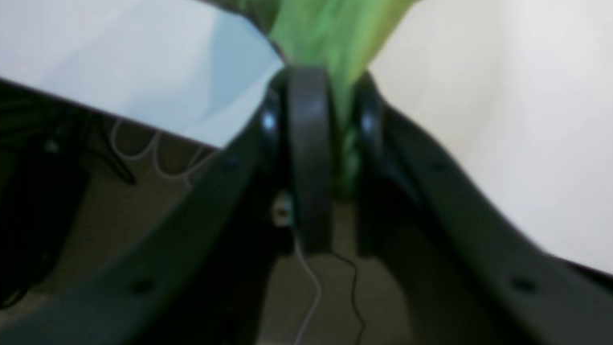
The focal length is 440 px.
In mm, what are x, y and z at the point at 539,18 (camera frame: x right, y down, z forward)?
(93, -61, 164)

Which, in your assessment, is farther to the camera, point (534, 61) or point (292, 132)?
point (534, 61)

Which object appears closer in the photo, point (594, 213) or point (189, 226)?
point (189, 226)

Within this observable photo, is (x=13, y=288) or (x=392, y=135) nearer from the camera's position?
(x=392, y=135)

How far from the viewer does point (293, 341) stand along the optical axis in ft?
3.48

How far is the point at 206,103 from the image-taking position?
0.497ft

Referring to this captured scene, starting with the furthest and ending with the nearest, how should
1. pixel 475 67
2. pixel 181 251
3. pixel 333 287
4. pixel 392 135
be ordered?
pixel 333 287
pixel 475 67
pixel 392 135
pixel 181 251

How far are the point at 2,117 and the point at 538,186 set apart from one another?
54.9cm

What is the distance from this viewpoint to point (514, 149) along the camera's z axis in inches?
6.88

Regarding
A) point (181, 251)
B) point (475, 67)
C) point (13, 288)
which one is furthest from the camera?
point (13, 288)

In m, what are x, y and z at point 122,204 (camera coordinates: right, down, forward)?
(-0.354, 0.059, 0.891)

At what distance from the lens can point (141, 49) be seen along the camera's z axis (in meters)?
0.14

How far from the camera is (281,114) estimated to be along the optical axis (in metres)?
0.10

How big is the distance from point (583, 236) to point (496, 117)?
0.233 ft

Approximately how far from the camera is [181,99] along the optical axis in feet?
0.49

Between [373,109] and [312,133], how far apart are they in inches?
0.61

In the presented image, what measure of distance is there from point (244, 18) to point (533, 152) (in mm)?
126

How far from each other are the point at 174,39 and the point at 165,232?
0.309 ft

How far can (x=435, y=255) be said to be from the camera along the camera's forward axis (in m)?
0.07

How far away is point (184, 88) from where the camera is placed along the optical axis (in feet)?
0.49

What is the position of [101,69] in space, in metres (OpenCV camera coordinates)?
(-0.065, -0.033, 0.144)

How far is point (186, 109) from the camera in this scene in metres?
0.15

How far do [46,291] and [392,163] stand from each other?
3.269 feet
